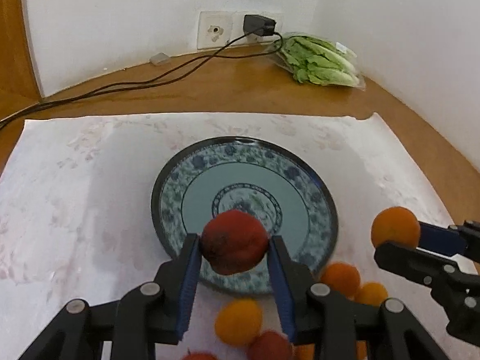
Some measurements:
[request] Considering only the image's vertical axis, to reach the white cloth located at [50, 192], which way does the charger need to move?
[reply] Down
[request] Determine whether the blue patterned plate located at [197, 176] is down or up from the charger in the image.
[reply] Down
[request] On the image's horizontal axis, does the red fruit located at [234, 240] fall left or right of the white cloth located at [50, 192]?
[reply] Right
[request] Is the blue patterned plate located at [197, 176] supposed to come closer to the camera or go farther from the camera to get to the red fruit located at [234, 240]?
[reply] Closer
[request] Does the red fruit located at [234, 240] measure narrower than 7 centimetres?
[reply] Yes
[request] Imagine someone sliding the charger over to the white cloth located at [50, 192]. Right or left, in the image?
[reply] Left
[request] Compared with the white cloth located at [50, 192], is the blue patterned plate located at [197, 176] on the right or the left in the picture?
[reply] Right
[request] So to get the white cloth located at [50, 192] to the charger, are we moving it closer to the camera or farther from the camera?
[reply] Farther
